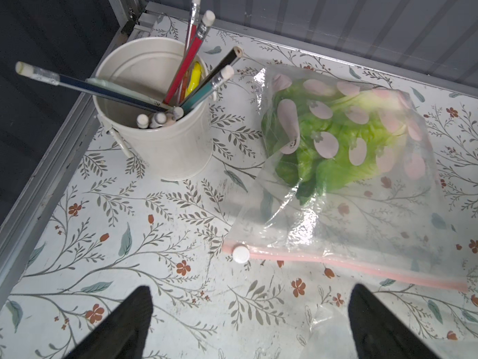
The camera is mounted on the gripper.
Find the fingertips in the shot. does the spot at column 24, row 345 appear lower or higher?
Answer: The spot at column 24, row 345 is lower in the shot.
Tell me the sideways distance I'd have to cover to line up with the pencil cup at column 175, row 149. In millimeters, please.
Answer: For the pencil cup at column 175, row 149: 69mm left.
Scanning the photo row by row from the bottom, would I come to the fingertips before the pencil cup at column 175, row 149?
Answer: Yes.
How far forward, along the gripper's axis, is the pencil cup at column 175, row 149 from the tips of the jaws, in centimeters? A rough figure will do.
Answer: I'd say 14cm.
